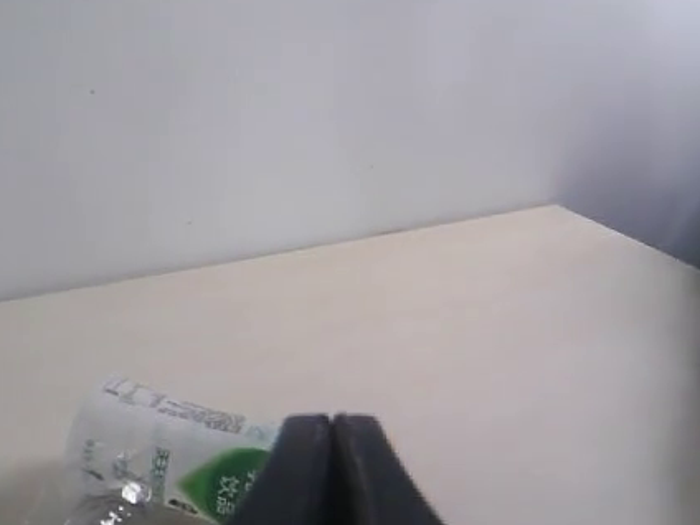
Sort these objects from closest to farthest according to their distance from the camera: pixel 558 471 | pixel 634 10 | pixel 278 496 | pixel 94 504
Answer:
pixel 278 496 < pixel 94 504 < pixel 558 471 < pixel 634 10

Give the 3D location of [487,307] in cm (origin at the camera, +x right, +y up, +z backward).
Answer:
(12.9, -4.2, -76.4)

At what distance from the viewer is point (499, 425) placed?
1.938 feet

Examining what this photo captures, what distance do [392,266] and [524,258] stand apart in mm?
167

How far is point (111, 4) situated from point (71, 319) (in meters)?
0.24

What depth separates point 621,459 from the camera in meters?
0.58

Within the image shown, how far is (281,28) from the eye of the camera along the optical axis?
2.283 feet

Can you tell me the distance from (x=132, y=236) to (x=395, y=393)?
26.7cm

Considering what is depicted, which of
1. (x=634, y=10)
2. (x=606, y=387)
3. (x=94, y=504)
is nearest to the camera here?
(x=94, y=504)

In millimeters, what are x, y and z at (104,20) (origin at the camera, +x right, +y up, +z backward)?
(-181, 179, -598)

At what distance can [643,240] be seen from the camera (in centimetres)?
127.8

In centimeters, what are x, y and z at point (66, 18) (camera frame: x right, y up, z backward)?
(-20.3, 17.5, -58.1)

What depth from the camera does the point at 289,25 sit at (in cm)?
70.0

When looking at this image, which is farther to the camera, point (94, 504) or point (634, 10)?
point (634, 10)

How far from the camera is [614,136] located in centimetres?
110.0

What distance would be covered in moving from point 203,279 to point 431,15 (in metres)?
0.34

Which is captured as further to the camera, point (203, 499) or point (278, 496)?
point (203, 499)

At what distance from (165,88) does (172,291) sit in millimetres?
172

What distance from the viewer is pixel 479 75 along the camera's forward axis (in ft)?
2.88

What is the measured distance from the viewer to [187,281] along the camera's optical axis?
722mm

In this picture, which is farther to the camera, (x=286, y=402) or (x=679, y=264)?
(x=679, y=264)

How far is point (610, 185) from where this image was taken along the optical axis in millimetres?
1150

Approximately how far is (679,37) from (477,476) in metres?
0.79
